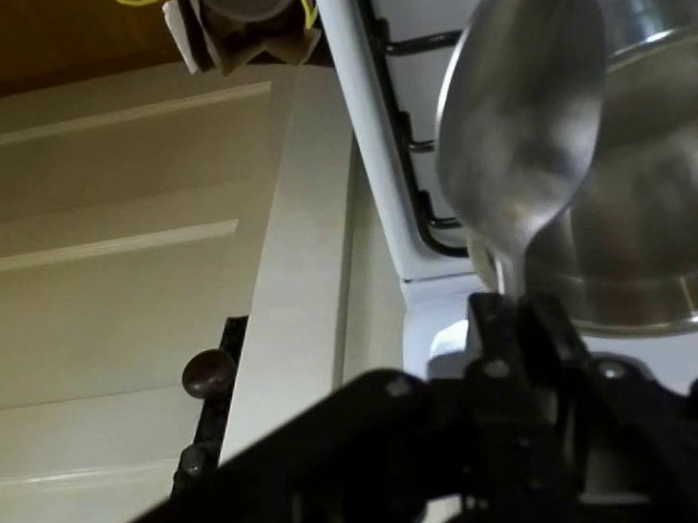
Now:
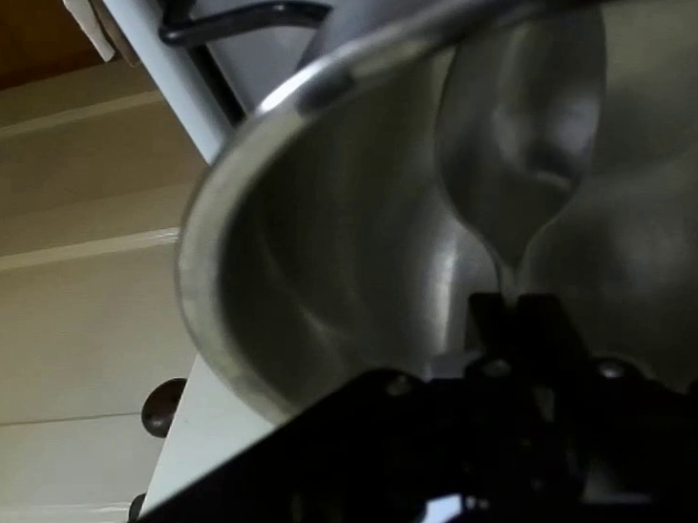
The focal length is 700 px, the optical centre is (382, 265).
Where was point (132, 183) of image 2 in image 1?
[118, 192]
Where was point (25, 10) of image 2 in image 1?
out of view
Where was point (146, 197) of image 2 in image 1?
[136, 204]
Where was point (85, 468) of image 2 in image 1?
[117, 436]
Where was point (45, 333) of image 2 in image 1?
[52, 326]
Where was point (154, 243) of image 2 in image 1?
[151, 245]
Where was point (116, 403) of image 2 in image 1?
[138, 381]
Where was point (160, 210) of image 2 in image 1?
[152, 216]
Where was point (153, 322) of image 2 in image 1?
[162, 311]
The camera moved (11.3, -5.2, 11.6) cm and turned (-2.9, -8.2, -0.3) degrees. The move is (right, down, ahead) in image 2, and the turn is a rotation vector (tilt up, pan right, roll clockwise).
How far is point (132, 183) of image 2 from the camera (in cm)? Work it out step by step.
Match in image 1: (118, 192)
Lens distortion: small
With the camera's turn undone = (118, 192) rotated by (2.9, 8.2, 0.3) degrees = (226, 159)
Shift in x = 226 - 132 = 94 px
Pixels from centre = 226 - 382 = -156 px
Depth = (focal length * move right - pixels from centre * move ahead) / shift = (700 * 11.3 - (-156) * 11.6) / 94 = (7910 - (-1809.6)) / 94 = 9719.6 / 94 = 103.4 cm
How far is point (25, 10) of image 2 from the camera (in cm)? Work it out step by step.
Match in image 1: out of view, so can't triangulate
Depth ≈ 127.4 cm
